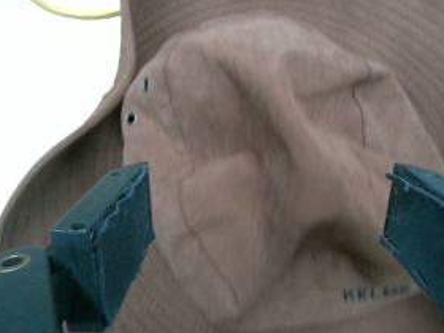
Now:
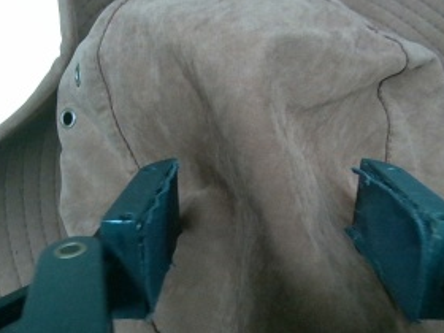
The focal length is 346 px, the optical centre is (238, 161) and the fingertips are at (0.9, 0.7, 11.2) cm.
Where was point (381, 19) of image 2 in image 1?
[353, 47]
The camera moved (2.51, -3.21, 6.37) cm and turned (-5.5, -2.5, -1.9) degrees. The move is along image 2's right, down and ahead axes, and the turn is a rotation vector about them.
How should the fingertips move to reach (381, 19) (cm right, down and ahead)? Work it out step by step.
In image 1: (353, 47)
Lens distortion: small
With the camera's turn undone = (353, 47) rotated by (5.5, 2.5, 1.9) degrees = (379, 11)
Disparity in y = 11 - 19 = -8 px, too small to triangulate
Estimated depth ≈ 22.7 cm
Right of the camera = (x - centre x) · depth / focal length = (381 - 238) · 22.7 / 346 = 9.4 cm
Down from the camera = (y - centre y) · depth / focal length = (19 - 161) · 22.7 / 346 = -9.3 cm
Offset = (right, down, depth) - fingertips = (9.4, -9.3, 22.7) - (0.9, 0.7, 11.2) = (8.5, -10.0, 11.5) cm
Between the fingers? no
